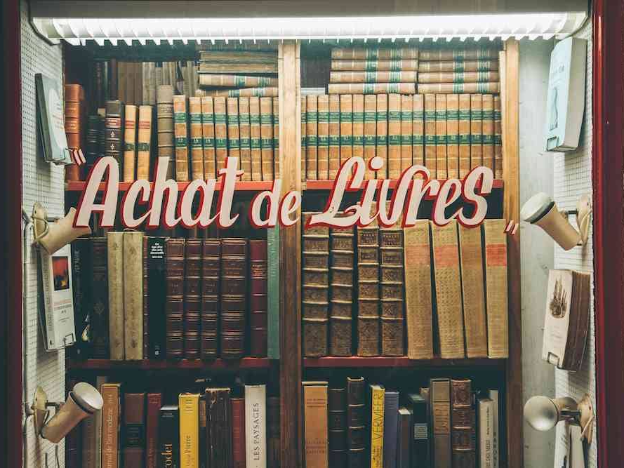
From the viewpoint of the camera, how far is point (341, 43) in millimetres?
1584

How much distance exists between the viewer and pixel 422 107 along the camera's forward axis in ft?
5.24

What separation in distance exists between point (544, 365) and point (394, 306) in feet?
1.39

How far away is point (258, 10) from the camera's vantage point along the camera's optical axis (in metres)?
1.44

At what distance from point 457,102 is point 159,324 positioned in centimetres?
97

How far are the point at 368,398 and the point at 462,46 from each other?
96cm

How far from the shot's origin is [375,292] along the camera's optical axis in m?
1.60

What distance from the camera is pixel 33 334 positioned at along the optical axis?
4.84ft

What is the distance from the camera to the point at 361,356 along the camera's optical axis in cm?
162

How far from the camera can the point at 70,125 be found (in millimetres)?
1546

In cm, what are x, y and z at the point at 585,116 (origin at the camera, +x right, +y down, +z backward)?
(67, -29, -148)

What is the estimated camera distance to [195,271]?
62.2 inches

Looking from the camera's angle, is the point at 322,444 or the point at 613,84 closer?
the point at 613,84

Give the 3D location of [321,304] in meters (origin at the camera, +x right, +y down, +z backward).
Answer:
(0.02, 0.19, -1.62)

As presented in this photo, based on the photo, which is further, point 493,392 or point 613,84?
point 493,392

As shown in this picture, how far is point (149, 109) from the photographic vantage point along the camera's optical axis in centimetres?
158

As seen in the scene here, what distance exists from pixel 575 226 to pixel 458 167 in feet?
1.05

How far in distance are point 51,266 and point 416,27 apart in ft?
3.55

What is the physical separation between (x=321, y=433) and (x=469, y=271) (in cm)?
59

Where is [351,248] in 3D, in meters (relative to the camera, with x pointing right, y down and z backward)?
(0.10, 0.04, -1.59)
